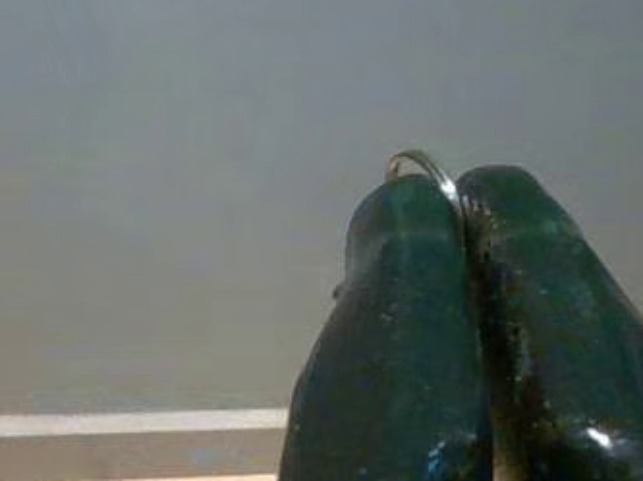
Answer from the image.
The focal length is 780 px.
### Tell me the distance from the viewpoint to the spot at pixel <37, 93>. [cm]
47.2 cm

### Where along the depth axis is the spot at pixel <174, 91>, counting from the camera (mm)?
469 mm

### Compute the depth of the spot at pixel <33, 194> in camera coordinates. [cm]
54.0 cm

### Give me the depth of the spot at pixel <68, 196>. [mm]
541 mm

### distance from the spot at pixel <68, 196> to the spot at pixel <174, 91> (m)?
0.123 m

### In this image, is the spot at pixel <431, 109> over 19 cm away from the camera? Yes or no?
yes

